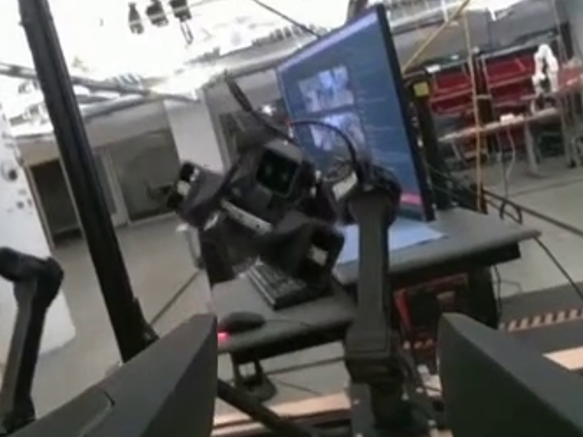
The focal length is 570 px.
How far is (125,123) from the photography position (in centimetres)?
523.5

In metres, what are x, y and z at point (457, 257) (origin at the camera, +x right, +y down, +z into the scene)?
(0.378, 0.089, 1.315)

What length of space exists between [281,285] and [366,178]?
2.404ft

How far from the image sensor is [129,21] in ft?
16.265

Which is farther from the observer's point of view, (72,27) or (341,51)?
(72,27)

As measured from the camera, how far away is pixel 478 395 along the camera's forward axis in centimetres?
8.6

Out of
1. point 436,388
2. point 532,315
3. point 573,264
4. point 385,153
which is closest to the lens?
point 436,388

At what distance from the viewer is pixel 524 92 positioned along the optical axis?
18.380 feet

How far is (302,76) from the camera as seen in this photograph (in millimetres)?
1597

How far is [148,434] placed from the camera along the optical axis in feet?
0.236

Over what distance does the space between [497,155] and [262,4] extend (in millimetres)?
2725

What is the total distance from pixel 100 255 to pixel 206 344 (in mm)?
778

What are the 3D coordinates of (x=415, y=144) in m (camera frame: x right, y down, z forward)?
(0.251, -0.150, 1.177)

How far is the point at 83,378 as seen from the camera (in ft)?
12.877

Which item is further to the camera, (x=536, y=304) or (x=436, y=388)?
(x=536, y=304)

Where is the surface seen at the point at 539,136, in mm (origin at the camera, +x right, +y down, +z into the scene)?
(2435, -807, 5693)

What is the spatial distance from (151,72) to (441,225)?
416.1 cm

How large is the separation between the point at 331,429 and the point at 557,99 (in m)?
5.516

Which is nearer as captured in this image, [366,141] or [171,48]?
[366,141]

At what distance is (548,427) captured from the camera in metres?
0.067

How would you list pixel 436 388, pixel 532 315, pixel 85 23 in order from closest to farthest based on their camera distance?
pixel 436 388
pixel 532 315
pixel 85 23

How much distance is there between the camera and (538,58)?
5.526 meters

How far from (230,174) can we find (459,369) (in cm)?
49.8
